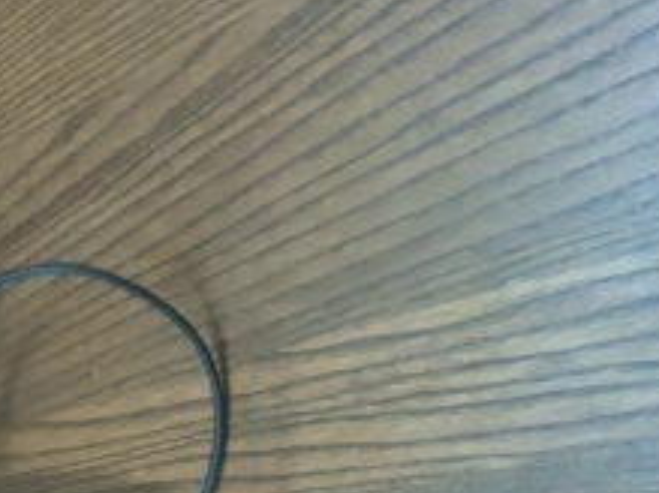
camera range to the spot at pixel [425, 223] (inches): 13.2
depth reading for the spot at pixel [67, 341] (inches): 16.5
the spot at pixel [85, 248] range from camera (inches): 16.1
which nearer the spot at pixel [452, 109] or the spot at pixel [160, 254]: spot at pixel [452, 109]
